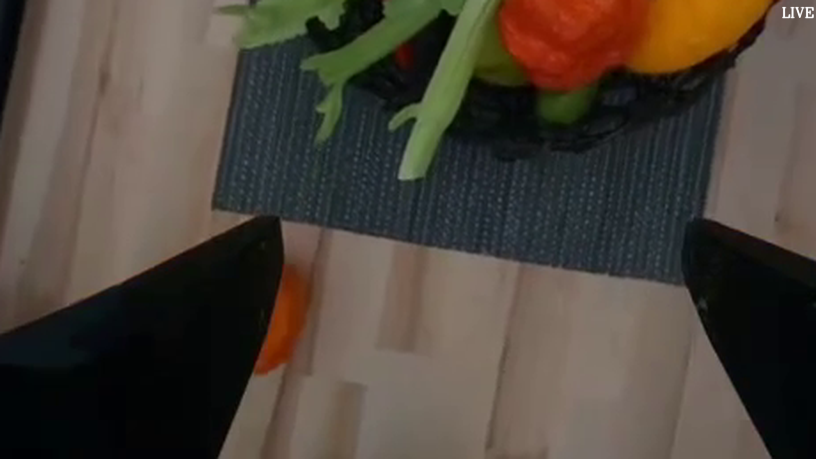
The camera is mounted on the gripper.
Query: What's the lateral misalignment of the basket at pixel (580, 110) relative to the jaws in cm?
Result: right by 6.9cm
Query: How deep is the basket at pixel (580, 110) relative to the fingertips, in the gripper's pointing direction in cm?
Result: 22.4cm
